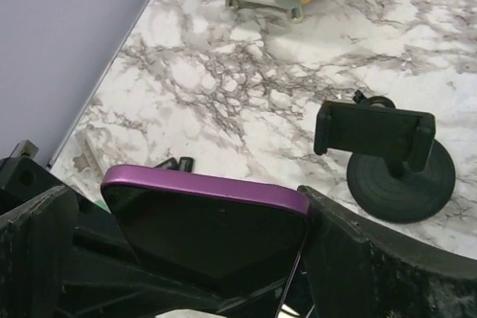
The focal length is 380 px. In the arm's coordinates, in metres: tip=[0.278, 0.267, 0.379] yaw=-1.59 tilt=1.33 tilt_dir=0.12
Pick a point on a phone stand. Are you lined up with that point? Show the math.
Phone stand: pixel (401, 175)
Where the gripper would land if lowered straight down: (182, 194)
Offset right in the image ≈ 0.076 m
Offset up in the image ≈ 0.097 m
Image right, in the arm's axes = (cos(yaw), sin(yaw)) = (cos(-1.59), sin(-1.59)) = (-0.019, -1.000)
Image up, in the arm's axes = (-sin(yaw), cos(yaw)) = (1.000, -0.019)
Move = offset right × image right + offset up × image up = 0.076 × (-0.019, -1.000) + 0.097 × (1.000, -0.019) = (0.096, -0.078) m
Target = tip + move = (0.278, 0.267) + (0.096, -0.078) = (0.374, 0.189) m
Distance to move = √(0.096² + (-0.078)²) = 0.124 m
Lined up (within 0.02 m)? 0.124 ≥ 0.02, so no
